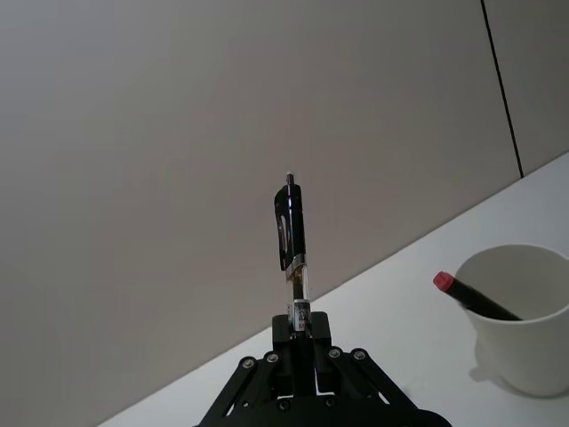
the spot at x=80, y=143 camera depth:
0.399 m
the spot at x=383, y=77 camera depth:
0.438 m
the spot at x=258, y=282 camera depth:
0.506 m
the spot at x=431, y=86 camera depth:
0.453 m
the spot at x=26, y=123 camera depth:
0.382 m
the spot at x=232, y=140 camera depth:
0.432 m
